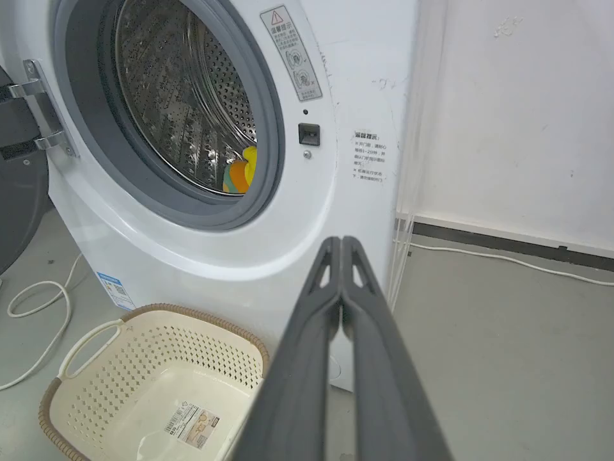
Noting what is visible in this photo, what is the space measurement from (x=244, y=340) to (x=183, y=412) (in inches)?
7.61

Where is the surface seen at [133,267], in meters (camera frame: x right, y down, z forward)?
(-0.321, 0.068, 0.605)

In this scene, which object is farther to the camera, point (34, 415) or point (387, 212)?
point (34, 415)

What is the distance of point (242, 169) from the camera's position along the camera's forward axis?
618 mm

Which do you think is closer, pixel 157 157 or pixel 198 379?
pixel 157 157

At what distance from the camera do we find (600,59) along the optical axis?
1.752 ft

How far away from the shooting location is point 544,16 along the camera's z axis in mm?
539

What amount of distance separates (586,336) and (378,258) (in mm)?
612

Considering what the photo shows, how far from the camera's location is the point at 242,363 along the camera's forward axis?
0.563m

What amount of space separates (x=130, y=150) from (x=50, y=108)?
11.3cm

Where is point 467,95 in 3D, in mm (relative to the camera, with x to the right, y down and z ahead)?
(359, -305, 672)

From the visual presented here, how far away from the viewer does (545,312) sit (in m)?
0.669

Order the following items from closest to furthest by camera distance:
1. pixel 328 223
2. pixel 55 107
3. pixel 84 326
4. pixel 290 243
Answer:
pixel 328 223 → pixel 290 243 → pixel 55 107 → pixel 84 326

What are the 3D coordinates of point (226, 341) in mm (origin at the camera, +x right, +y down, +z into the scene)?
(-140, 192, 556)

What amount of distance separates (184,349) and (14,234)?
333 millimetres

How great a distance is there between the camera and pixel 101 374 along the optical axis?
544 millimetres

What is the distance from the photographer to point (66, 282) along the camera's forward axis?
0.890 m

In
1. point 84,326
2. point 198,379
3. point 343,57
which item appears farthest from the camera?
point 84,326

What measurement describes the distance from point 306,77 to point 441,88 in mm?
534

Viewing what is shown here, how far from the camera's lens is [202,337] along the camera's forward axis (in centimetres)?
58.6

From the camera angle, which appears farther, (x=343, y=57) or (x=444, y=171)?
(x=444, y=171)

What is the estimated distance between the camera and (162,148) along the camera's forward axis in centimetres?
57.3

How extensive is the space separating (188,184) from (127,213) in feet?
0.358
